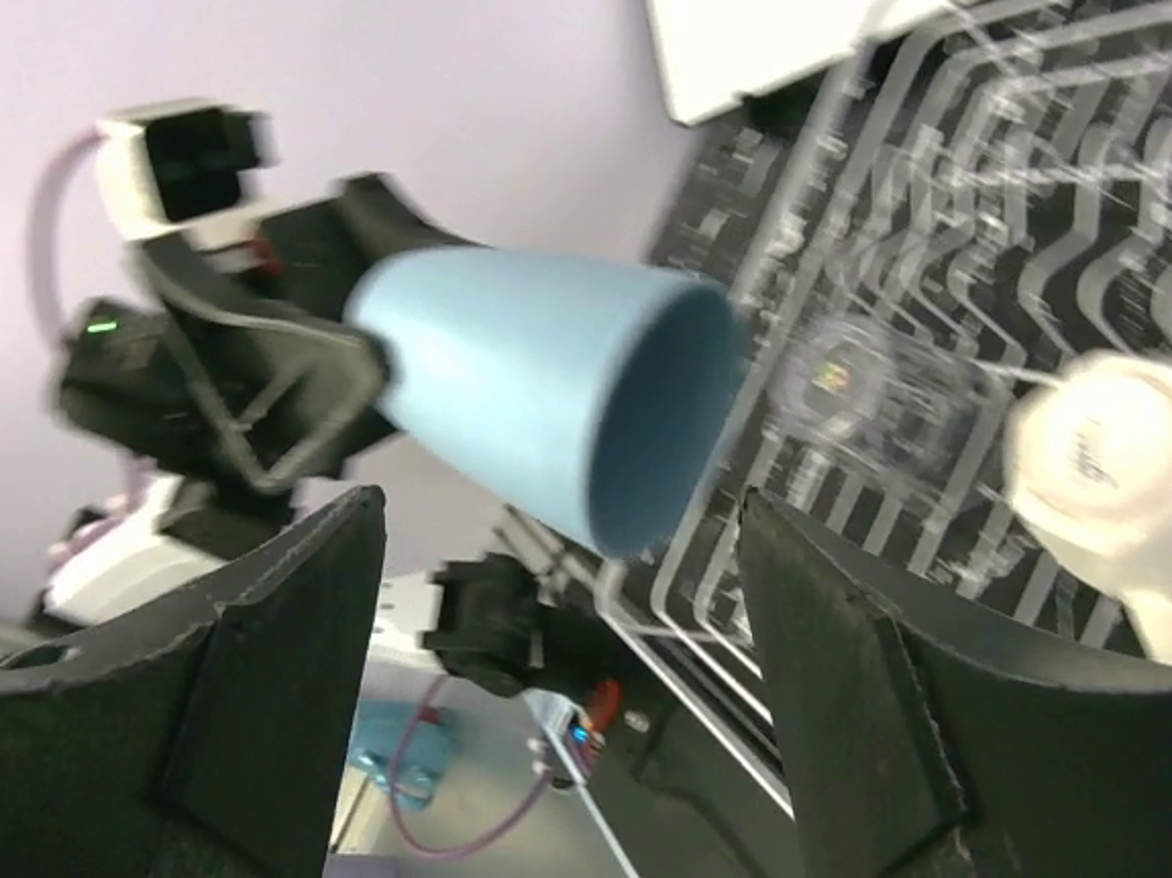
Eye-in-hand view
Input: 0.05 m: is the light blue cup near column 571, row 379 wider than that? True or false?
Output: True
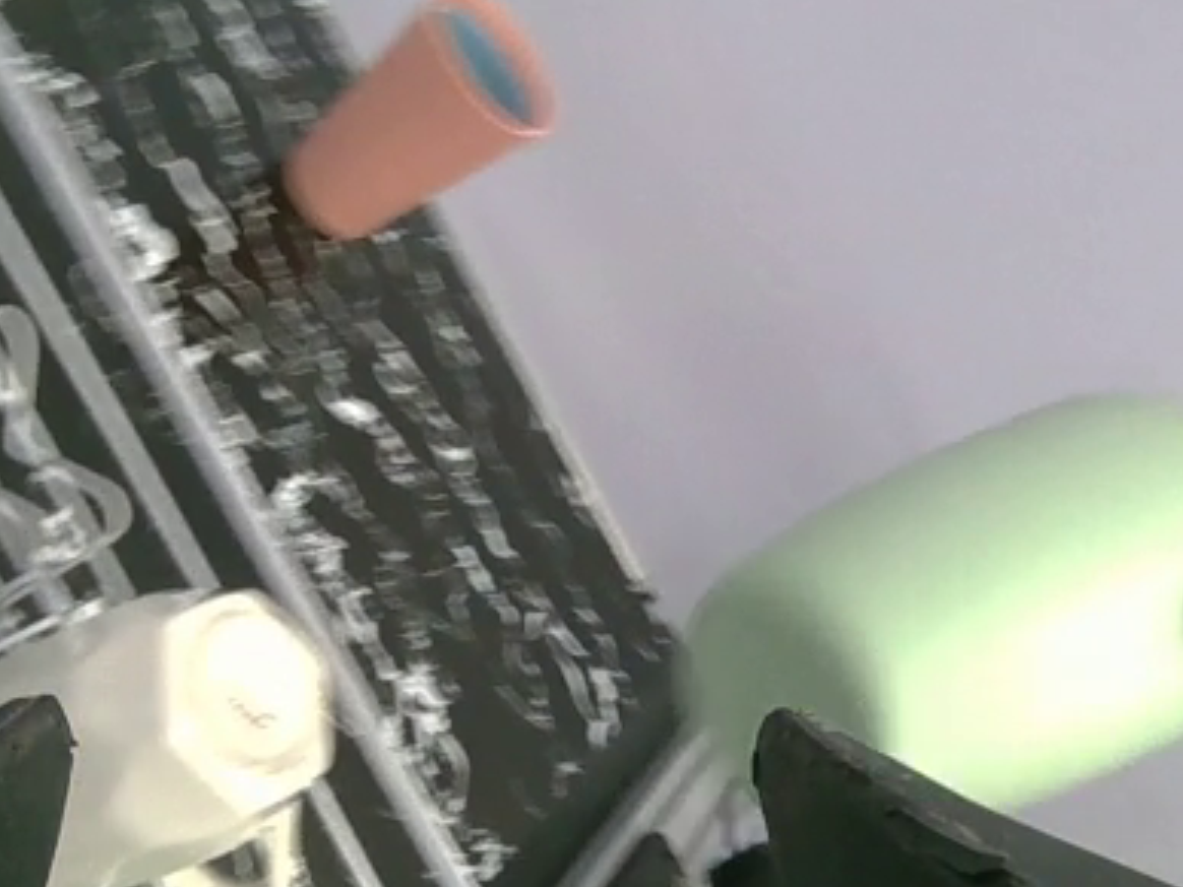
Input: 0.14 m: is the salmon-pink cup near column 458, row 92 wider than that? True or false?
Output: False
